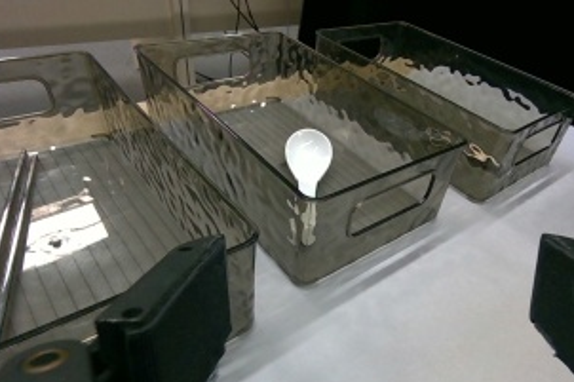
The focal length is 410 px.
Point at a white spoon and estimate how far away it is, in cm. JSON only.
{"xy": [308, 158], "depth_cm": 37.0}
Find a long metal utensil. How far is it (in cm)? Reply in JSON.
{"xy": [4, 257], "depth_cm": 25.8}
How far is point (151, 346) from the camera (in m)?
0.062
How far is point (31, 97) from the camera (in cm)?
34.5
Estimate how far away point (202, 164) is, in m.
0.333
